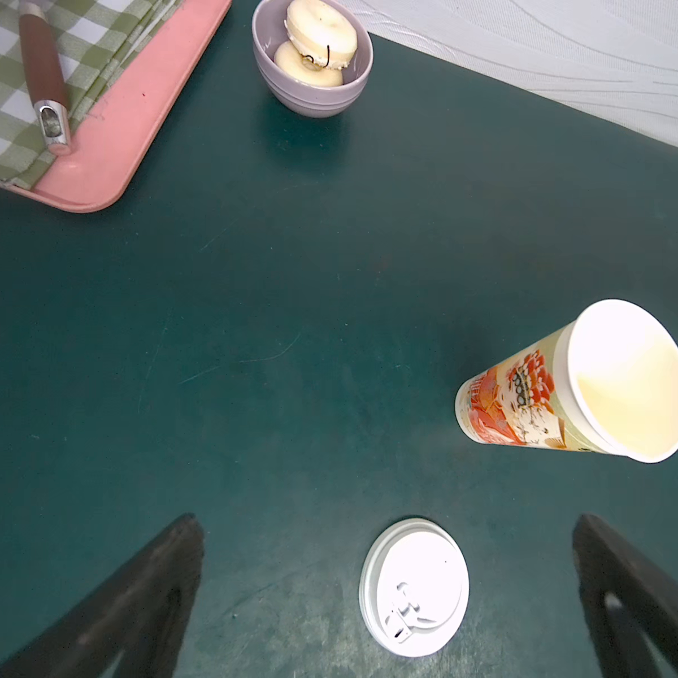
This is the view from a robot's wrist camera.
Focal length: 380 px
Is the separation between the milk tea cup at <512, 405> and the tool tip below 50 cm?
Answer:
yes
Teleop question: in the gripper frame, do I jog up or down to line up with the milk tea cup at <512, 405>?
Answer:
down
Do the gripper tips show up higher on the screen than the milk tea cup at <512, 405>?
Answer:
no
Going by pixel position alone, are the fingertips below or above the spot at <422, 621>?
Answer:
above
